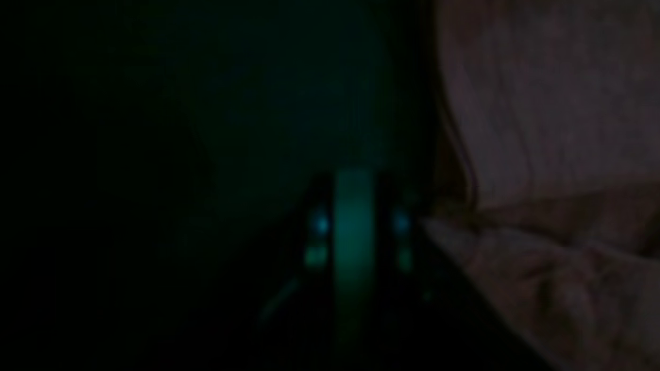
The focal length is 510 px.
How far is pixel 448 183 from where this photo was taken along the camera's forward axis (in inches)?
5.72

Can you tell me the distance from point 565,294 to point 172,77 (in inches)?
5.03

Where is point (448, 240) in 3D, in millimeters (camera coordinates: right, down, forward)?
(34, 16, 145)

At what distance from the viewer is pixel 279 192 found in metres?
0.15

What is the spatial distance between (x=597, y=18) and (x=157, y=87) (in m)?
0.12

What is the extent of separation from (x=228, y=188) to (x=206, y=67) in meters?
0.03

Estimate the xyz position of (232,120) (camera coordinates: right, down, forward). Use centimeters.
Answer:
(-2.7, -1.7, 14.4)

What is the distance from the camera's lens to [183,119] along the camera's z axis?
14.4cm

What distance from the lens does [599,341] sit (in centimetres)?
14.9

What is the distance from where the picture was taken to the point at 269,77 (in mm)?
142

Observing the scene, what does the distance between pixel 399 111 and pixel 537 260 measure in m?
0.06

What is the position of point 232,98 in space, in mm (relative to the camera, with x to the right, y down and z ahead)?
(-26, -23, 143)

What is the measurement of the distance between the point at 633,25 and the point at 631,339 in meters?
0.09

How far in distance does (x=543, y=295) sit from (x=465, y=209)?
3.6cm

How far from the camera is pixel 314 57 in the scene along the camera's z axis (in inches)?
5.57

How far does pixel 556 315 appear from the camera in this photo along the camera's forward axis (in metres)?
0.15

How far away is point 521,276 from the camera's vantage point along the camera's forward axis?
0.15m

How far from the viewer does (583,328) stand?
14.9 cm
